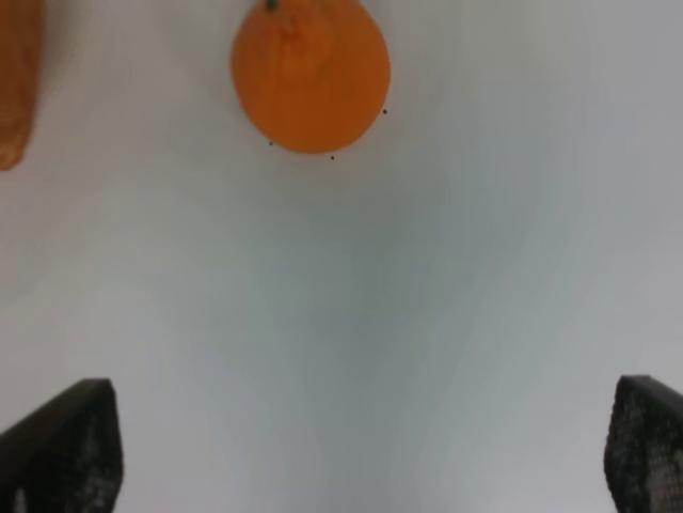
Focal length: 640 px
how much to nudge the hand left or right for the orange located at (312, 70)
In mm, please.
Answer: 17 left
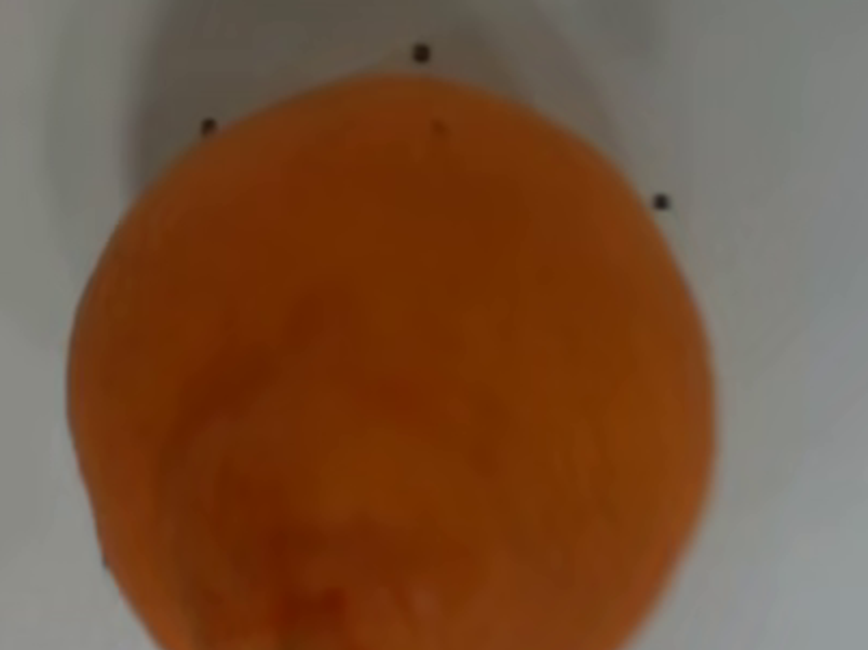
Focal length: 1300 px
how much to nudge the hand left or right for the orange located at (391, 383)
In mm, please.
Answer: 4 left
